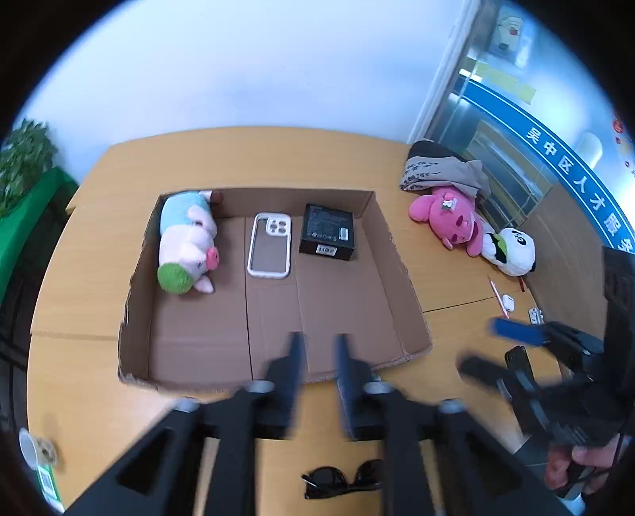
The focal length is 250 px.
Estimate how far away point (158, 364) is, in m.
0.289
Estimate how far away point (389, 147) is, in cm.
84.3
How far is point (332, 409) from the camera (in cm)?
31.7
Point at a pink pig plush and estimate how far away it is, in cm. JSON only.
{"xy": [448, 210], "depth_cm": 51.0}
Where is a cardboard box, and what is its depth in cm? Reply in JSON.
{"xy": [195, 341], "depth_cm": 32.6}
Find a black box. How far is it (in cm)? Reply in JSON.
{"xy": [327, 230], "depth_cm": 44.8}
